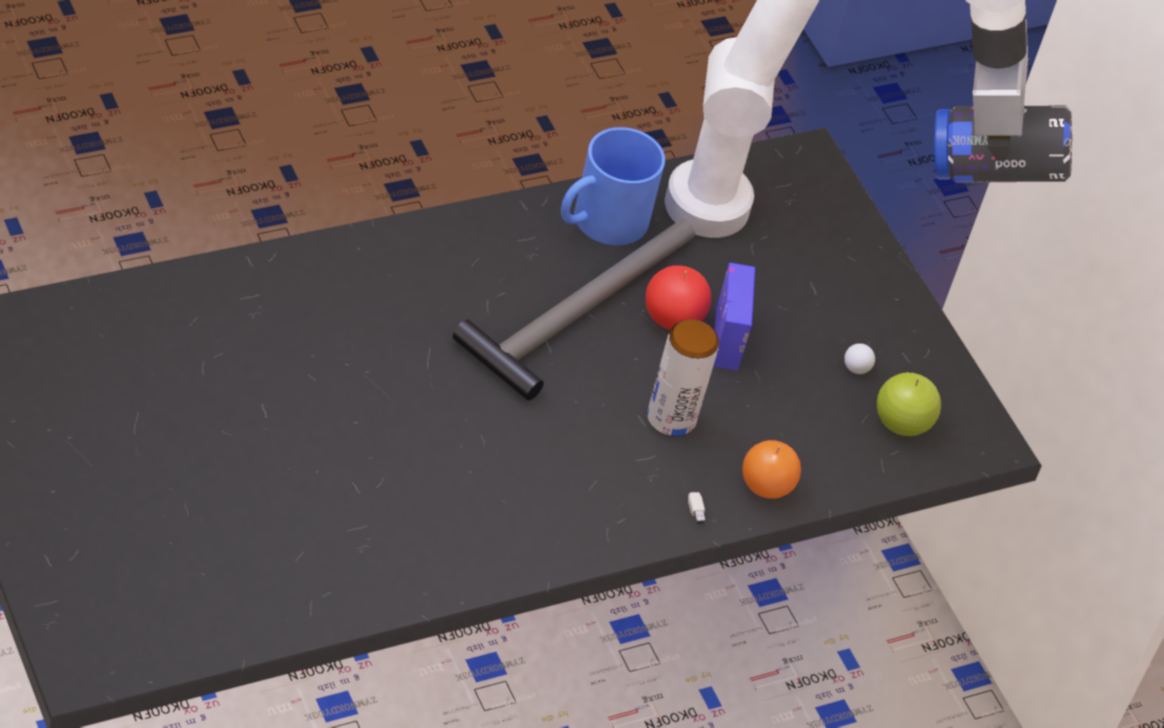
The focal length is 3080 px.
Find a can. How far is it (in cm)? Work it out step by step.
Location: (683, 377)
Opposite edges: (659, 371), (707, 384)
Apparent size = √((707 − 659)² + (384 − 371)²) = 50 px
Real size ≈ 5.2 cm
Distance from the camera = focal length × real size / apparent size = 3080 × 5.2 / 50 = 320.3 cm
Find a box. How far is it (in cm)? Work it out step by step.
Location: (734, 315)
Opposite edges: (730, 368), (737, 264)
Apparent size = √((737 − 730)² + (368 − 264)²) = 104 px
Real size ≈ 11.3 cm
Distance from the camera = focal length × real size / apparent size = 3080 × 11.3 / 104 = 334.7 cm
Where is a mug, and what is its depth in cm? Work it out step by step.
Location: (617, 187)
Opposite edges: (593, 239), (643, 133)
Apparent size = √((643 − 593)² + (239 − 133)²) = 117 px
Real size ≈ 13.0 cm
Distance from the camera = focal length × real size / apparent size = 3080 × 13.0 / 117 = 342.2 cm
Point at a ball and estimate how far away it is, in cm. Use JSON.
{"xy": [859, 358], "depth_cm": 332.4}
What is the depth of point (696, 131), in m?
4.700
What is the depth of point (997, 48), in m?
3.235
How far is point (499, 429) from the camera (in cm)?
321.5
